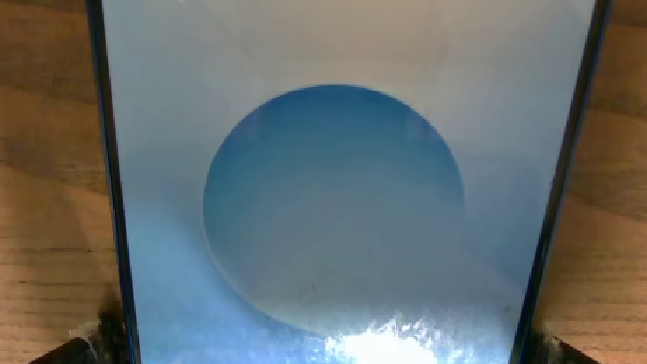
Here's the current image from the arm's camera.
Q1. Estimate how far from the lens the surface at (118,354) is. Roughly is fine.
A1. 0.09 m

Q2. What is the distance between the camera and the surface at (341,14)? Roughly is fine.
A2. 0.07 m

Q3. Along the viewing direction, how far away is the surface at (105,28)? Roughly is fine.
A3. 0.07 m

Q4. At what distance from the camera does the surface at (534,156) appear? Roughly is fine.
A4. 0.08 m

Q5. Camera-to-surface at (212,126) range? Roughly is fine.
A5. 0.08 m

Q6. is the camera less than 0.06 m away from the surface at (528,314)
True or false?
A6. false

